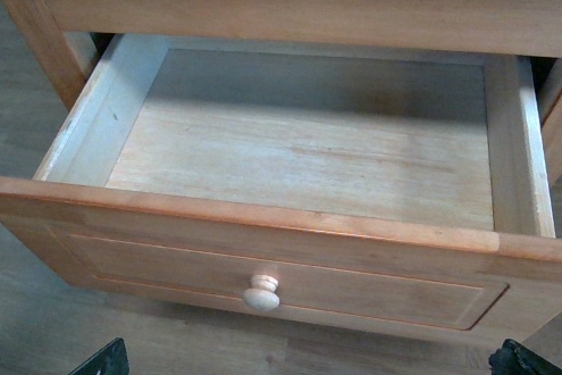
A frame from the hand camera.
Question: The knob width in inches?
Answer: 0.9 in

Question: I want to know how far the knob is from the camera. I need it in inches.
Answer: 11.8 in

